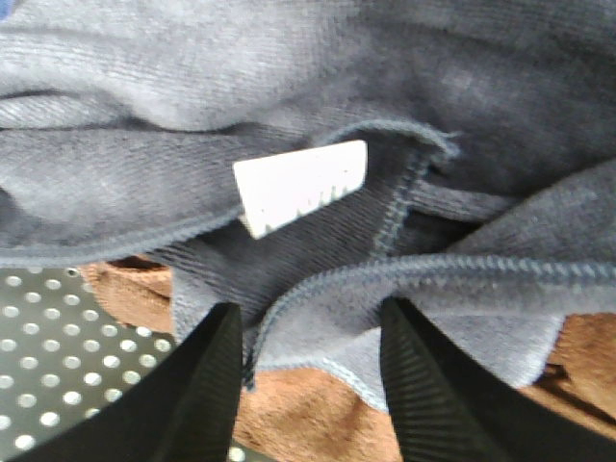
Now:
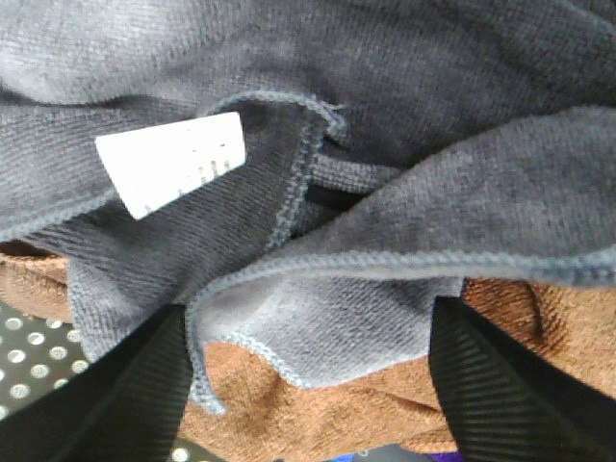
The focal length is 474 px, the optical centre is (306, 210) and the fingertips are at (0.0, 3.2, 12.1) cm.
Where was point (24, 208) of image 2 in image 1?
[151, 225]
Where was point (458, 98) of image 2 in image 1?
[570, 128]
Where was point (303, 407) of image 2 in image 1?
[385, 432]
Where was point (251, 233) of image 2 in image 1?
[348, 255]
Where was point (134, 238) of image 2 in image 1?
[239, 256]
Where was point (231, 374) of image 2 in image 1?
[311, 393]
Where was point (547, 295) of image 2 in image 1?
out of view
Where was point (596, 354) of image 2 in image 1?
out of view
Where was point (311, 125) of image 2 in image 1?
[419, 152]
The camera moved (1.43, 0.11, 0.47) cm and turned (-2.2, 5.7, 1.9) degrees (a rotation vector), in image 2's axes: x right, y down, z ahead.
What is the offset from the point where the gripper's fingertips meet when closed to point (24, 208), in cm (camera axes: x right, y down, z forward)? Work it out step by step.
Same point in image 1: (151, 225)
Lens distortion: small
With the camera's turn undone = (151, 225) rotated by (2.2, -5.7, -1.9) degrees = (97, 213)
Parallax in x = 97 - 24 = 73 px
Pixels from centre = 97 - 306 = -209 px
Depth = (focal length * move right - pixels from centre * move ahead) / parallax = (474 * 1.43 - (-209) * 0.47) / 73 = (677.82 - (-98.23)) / 73 = 776.05 / 73 = 10.6 cm
Right of the camera = (x - centre x) * depth / focal length = (24 - 306) * 10.6 / 474 = -6.3 cm
Down from the camera = (y - centre y) * depth / focal length = (208 - 210) * 10.6 / 474 = 0.0 cm
From the fingertips = (right, down, depth) - fingertips = (-6.3, 0.0, 10.6) - (0.0, 3.2, 12.1) = (-6.3, -3.2, -1.5) cm
Would closing now pinch that exact spot? no
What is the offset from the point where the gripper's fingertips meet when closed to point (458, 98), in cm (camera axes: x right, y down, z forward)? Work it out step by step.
Same point in image 1: (570, 128)
Lens distortion: small
With the camera's turn undone = (570, 128) rotated by (2.2, -5.7, -1.9) degrees = (510, 106)
Parallax in x = 510 - 458 = 52 px
Pixels from centre = 510 - 306 = 204 px
Depth = (focal length * move right - pixels from centre * move ahead) / parallax = (474 * 1.43 - 204 * 0.47) / 52 = (677.82 - 95.88) / 52 = 581.94 / 52 = 11.2 cm
Right of the camera = (x - centre x) * depth / focal length = (458 - 306) * 11.2 / 474 = 3.6 cm
Down from the camera = (y - centre y) * depth / focal length = (98 - 210) * 11.2 / 474 = -2.6 cm
From the fingertips = (right, down, depth) - fingertips = (3.6, -2.6, 11.2) - (0.0, 3.2, 12.1) = (3.6, -5.8, -0.9) cm
Would closing now pinch that exact spot? no
